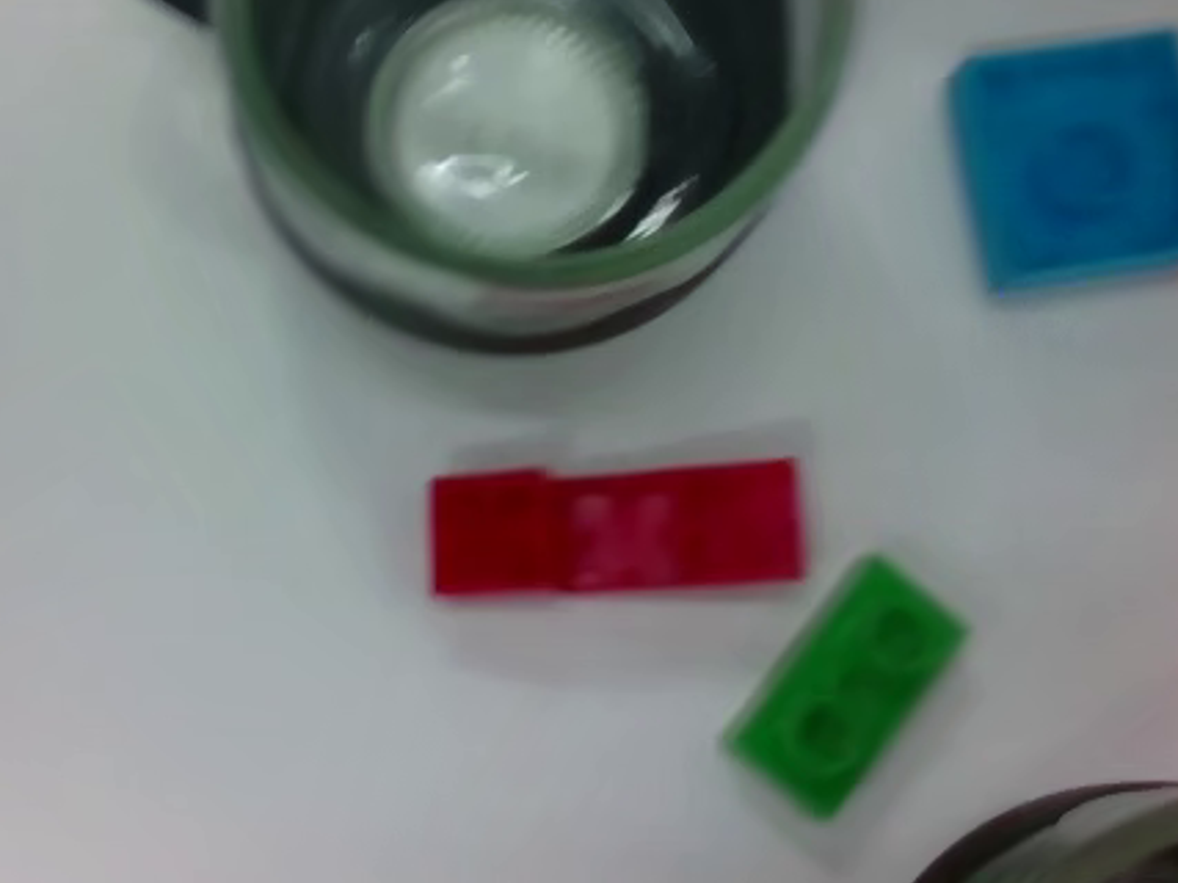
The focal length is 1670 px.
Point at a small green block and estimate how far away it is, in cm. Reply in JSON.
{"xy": [878, 644], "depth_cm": 22.3}
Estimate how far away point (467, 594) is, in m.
0.225
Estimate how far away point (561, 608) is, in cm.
22.9
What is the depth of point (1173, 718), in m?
0.228
